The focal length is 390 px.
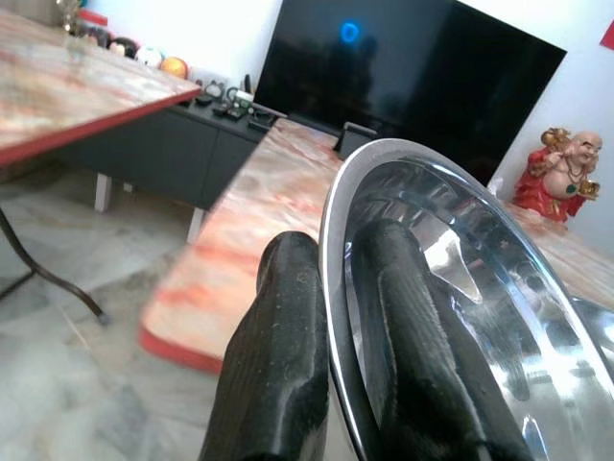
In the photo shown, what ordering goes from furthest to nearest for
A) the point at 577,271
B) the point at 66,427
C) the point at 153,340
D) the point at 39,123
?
the point at 66,427
the point at 577,271
the point at 39,123
the point at 153,340

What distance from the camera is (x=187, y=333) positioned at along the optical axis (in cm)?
26.2

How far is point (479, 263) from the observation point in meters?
0.177

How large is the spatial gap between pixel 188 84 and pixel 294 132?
29.9cm

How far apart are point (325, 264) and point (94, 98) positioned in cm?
68.7

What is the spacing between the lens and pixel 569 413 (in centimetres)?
15.1

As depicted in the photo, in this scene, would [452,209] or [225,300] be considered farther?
[225,300]

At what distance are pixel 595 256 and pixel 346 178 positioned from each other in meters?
0.984

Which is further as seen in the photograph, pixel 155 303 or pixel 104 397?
pixel 104 397

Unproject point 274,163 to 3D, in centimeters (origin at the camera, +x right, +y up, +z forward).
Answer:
(-5.8, 10.7, 64.6)

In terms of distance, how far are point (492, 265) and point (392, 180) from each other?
7.2 centimetres

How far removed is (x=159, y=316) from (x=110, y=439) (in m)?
0.805

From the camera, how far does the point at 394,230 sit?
9.0cm

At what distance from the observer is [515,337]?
170mm

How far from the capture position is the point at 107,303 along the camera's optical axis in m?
1.197

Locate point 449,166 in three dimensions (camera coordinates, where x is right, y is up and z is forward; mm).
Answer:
(56, 24, 154)

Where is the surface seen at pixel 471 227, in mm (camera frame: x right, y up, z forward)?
(73, 0, 173)

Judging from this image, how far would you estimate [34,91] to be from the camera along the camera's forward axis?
552 mm

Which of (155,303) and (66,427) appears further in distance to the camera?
(66,427)

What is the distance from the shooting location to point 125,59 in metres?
0.944

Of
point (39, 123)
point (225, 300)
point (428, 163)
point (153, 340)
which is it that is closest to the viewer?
point (428, 163)

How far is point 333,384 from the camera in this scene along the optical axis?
63 mm

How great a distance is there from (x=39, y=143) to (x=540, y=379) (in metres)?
0.512
